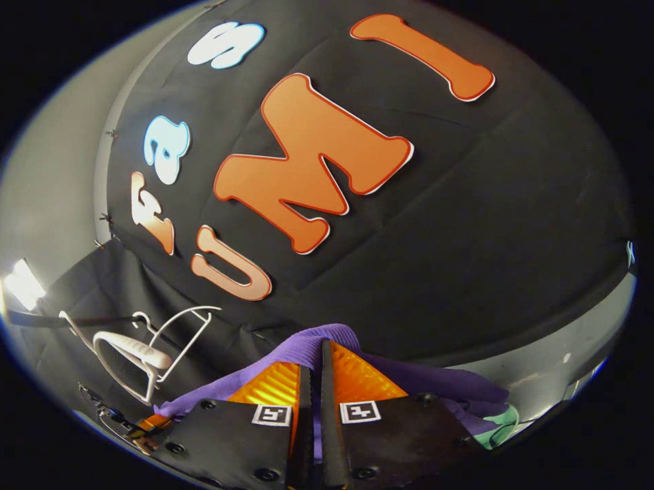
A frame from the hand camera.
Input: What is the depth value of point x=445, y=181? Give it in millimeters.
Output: Somewhere near 377 mm.
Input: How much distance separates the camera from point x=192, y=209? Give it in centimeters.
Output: About 52.4 cm from the camera.
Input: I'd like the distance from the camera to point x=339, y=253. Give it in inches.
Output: 20.5 in from the camera.
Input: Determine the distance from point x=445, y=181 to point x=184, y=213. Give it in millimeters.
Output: It's about 674 mm.
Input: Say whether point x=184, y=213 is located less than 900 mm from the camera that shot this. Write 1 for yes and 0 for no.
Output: 1
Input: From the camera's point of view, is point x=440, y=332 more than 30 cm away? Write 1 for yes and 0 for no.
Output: 1
